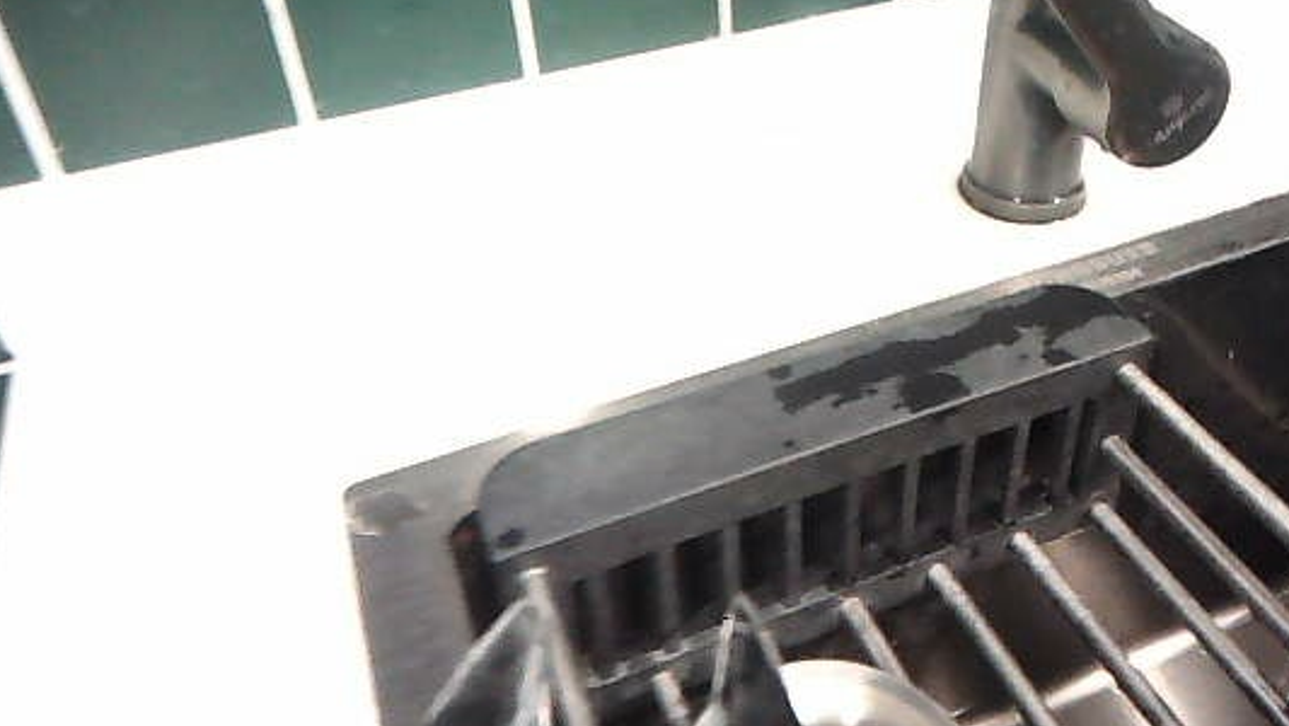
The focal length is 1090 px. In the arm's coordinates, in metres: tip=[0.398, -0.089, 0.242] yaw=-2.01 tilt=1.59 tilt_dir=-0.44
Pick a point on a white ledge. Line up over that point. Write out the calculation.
White ledge: pixel (436, 250)
Going straight down, the gripper lands: below the image
Gap right in the image ≈ -0.120 m
Gap up in the image ≈ 0.283 m
Image right, in the arm's axes = (cos(yaw), sin(yaw)) = (cos(-2.01), sin(-2.01)) = (-0.425, -0.905)
Image up, in the arm's axes = (-sin(yaw), cos(yaw)) = (0.905, -0.425)
Move = gap right * image right + gap up * image up = -0.120 * (-0.425, -0.905) + 0.283 * (0.905, -0.425) = (0.307, -0.012) m
New position = tip + move = (0.398, -0.089) + (0.307, -0.012) = (0.705, -0.101) m
Distance to move = sqrt(0.307^2 + (-0.012)^2) = 0.307 m
Lined up before the move (within 0.02 m)? 0.307 >= 0.02, so no
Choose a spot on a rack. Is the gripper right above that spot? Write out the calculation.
Rack: pixel (1140, 555)
Going straight down, the gripper lands: below the image
Gap right in the image ≈ 0.118 m
Gap up in the image ≈ 0.199 m
Image right, in the arm's axes = (cos(yaw), sin(yaw)) = (cos(-2.01), sin(-2.01)) = (-0.425, -0.905)
Image up, in the arm's axes = (-sin(yaw), cos(yaw)) = (0.905, -0.425)
Move = gap right * image right + gap up * image up = 0.118 * (-0.425, -0.905) + 0.199 * (0.905, -0.425) = (0.130, -0.191) m
New position = tip + move = (0.398, -0.089) + (0.130, -0.191) = (0.528, -0.280) m
Distance to move = sqrt(0.130^2 + (-0.191)^2) = 0.231 m
Lined up (within 0.02 m)? 0.231 >= 0.02, so no
